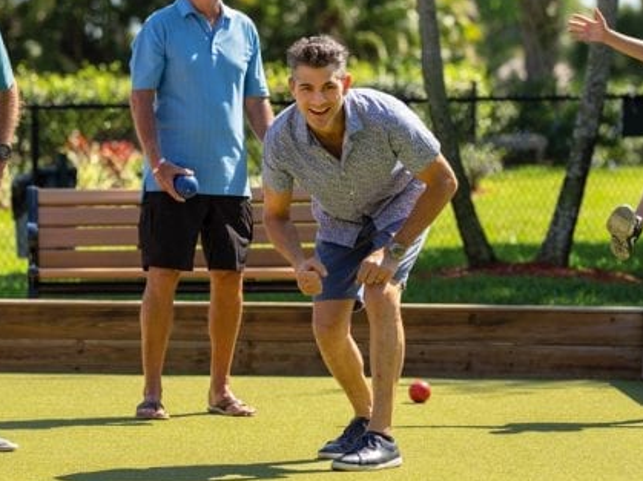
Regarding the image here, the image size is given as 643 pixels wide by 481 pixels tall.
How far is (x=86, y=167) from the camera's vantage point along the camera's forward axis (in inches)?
720

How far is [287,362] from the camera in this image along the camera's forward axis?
973cm

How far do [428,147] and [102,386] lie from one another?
2.99 metres

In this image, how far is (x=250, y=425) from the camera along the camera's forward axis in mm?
8138

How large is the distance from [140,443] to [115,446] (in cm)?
11

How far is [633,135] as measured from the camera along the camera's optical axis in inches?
540

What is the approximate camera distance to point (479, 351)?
964 centimetres

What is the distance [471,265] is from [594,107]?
1.41m

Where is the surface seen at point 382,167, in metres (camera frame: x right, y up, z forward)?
(0.21, 0.25, 6.99)

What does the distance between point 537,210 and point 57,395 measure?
12.5 metres

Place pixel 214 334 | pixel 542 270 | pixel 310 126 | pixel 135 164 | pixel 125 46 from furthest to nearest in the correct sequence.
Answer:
pixel 125 46 → pixel 135 164 → pixel 542 270 → pixel 214 334 → pixel 310 126

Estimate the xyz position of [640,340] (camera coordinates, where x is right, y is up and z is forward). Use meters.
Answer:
(1.49, -0.47, 9.47)

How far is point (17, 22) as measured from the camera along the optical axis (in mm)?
37413

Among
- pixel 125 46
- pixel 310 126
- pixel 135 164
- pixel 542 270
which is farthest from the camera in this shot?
pixel 125 46

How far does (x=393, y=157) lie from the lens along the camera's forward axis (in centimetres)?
696

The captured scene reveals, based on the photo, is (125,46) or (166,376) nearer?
(166,376)

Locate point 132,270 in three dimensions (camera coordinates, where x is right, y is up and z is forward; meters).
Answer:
(-1.04, -0.16, 11.24)

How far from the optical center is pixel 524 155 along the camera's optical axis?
27.5 meters

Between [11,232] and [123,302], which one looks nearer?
[123,302]

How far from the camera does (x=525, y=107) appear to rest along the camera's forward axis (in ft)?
94.8

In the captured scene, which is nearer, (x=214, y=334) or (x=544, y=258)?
(x=214, y=334)

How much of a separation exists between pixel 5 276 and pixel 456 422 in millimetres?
6791

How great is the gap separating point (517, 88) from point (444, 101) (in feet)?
66.1
